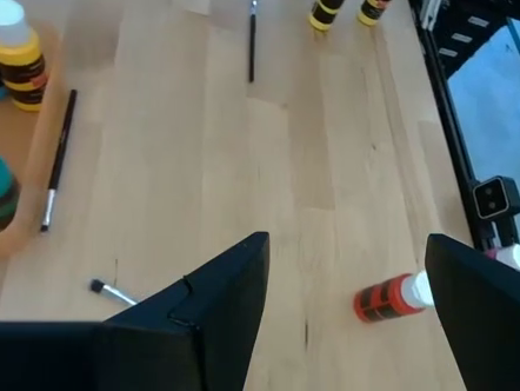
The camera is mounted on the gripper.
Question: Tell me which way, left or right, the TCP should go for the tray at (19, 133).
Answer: Left.

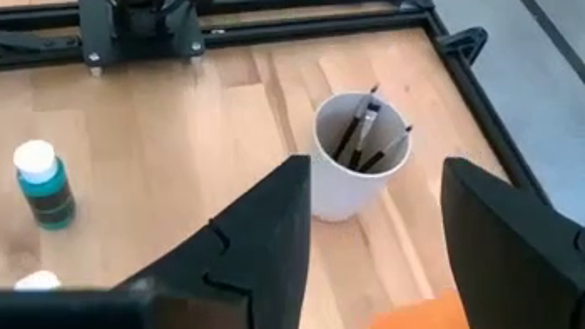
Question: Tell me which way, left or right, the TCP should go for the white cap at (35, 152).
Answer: Left.

